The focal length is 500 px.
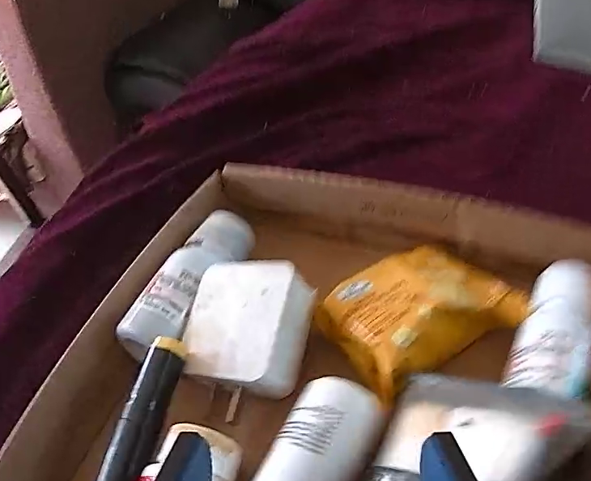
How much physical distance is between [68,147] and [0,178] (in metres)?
0.531

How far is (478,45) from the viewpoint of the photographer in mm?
405

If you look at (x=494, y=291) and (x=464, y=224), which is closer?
(x=494, y=291)

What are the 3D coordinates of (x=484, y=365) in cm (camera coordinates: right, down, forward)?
(7.7, 4.9, 18.8)

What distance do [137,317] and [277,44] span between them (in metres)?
0.331

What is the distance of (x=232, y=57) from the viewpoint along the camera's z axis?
1.454 feet

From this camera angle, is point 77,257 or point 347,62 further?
point 347,62

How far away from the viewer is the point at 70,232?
28.5 centimetres

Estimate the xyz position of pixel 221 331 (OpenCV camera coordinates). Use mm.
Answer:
(-28, 34, 187)

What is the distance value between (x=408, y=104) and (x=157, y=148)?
0.589 feet

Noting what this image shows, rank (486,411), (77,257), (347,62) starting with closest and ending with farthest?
(486,411) < (77,257) < (347,62)

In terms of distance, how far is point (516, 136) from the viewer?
0.991 ft

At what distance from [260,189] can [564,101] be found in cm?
24.5

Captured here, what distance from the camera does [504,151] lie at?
293mm

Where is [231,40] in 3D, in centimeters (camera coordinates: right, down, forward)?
(-16.9, -53.7, 125.4)

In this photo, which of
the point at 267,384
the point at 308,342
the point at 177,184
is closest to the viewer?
the point at 267,384

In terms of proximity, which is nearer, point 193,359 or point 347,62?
point 193,359

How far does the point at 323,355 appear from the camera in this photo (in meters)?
0.201

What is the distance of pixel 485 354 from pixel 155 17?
140.3 centimetres

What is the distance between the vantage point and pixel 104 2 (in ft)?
3.732

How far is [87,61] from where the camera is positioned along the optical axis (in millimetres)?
1160

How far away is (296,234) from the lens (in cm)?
25.8

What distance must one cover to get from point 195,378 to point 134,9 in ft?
4.350
